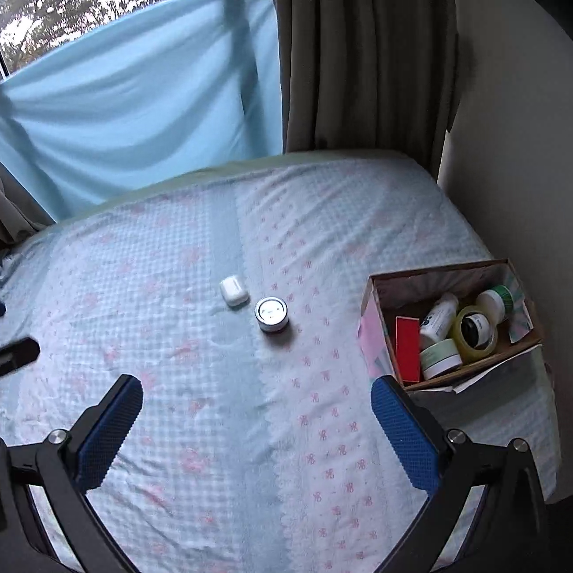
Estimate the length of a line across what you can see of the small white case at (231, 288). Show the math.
Actual span ~ 5.9 cm
Endpoints: (226, 277), (240, 304)
Apparent span = sqrt((240 - 226)**2 + (304 - 277)**2) = 30 px
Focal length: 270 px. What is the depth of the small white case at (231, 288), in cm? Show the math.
Depth = focal length * actual span / apparent span = 270 * 5.9 / 30 = 53.1 cm
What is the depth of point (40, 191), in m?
0.861
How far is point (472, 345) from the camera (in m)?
0.337
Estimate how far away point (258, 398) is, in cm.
40.1
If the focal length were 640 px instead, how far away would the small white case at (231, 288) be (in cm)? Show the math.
Depth = focal length * actual span / apparent span = 640 * 5.9 / 30 = 125.9 cm
